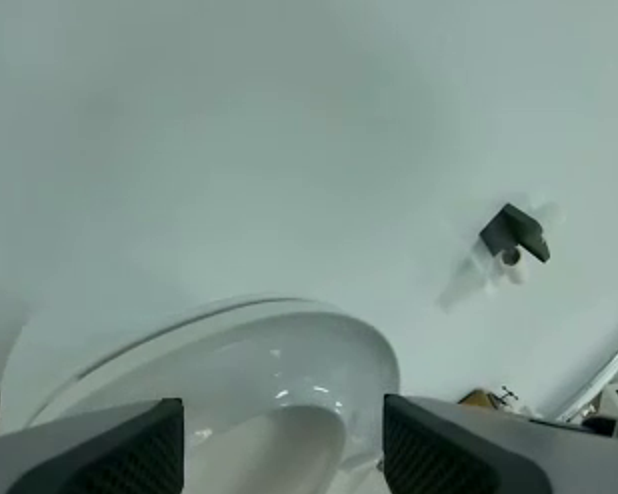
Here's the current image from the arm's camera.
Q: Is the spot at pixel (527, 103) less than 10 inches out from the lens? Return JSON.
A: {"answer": false}
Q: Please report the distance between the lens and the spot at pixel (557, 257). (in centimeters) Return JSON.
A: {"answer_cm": 83.7}
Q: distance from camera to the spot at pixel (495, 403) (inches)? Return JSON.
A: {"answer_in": 46.6}
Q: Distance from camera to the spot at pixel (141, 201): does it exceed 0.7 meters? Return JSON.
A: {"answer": false}
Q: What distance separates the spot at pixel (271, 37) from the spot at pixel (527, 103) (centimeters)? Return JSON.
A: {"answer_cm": 50.2}
